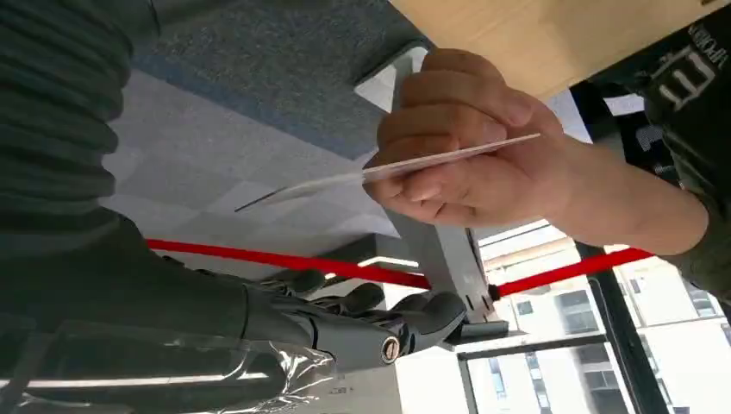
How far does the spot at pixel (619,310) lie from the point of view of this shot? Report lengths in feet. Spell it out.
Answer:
nine feet
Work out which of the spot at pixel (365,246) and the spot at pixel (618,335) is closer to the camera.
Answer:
the spot at pixel (618,335)
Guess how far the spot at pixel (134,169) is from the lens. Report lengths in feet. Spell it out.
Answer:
six feet
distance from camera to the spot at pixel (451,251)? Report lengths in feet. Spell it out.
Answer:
four feet
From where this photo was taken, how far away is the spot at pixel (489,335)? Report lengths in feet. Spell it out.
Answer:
three feet
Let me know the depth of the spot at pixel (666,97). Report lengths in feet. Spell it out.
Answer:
two feet
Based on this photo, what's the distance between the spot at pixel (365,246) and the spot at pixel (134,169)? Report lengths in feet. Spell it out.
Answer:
six feet
